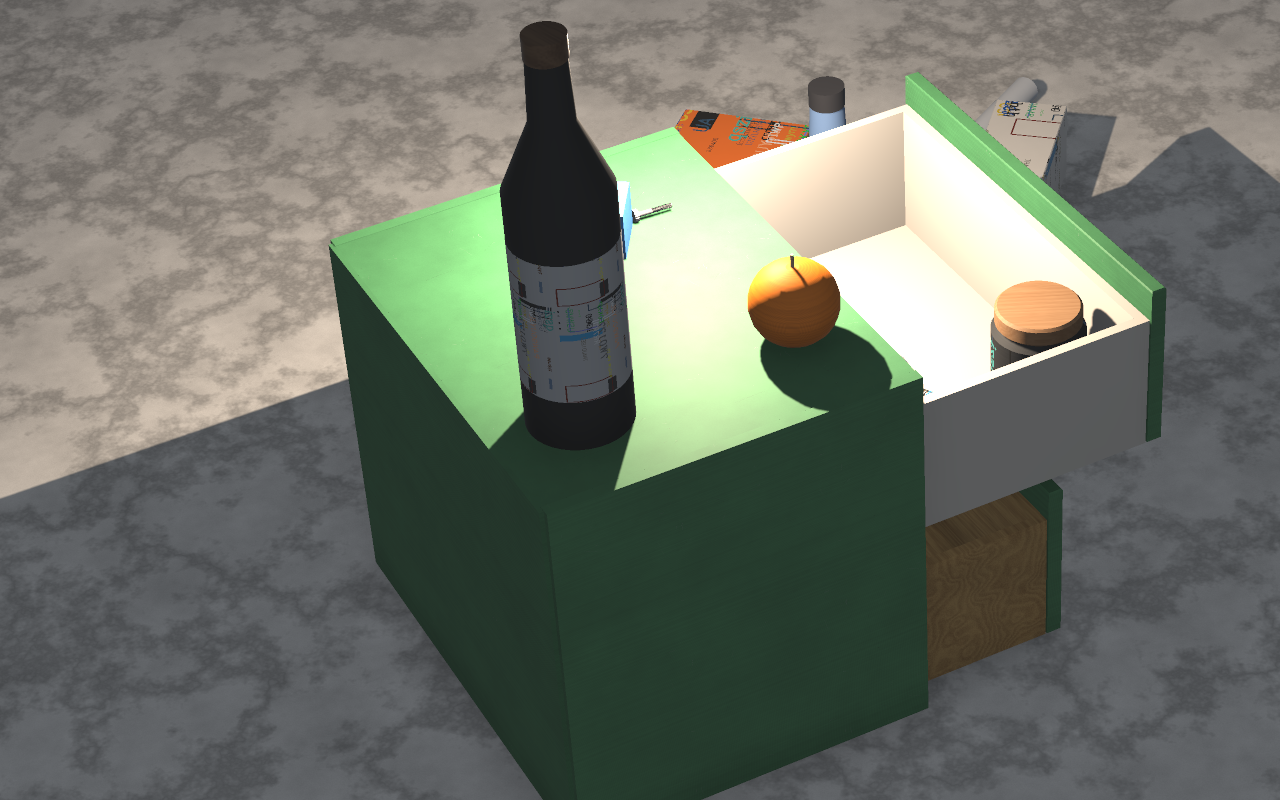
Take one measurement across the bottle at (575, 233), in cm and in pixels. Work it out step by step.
Actual size ≈ 7.5 cm
Edge pixels: (505, 240), (620, 230)
Apparent size = √((620 − 505)² + (240 − 230)²) = 115 px
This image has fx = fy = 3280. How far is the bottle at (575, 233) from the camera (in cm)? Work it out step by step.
Depth = focal length × actual size / apparent size = 3280 × 7.5 / 115 = 213.9 cm
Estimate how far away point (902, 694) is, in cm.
239.6
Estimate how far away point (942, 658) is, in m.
2.421
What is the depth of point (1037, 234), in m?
2.428
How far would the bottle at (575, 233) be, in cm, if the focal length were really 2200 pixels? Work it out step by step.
Depth = focal length × actual size / apparent size = 2200 × 7.5 / 115 = 143.5 cm
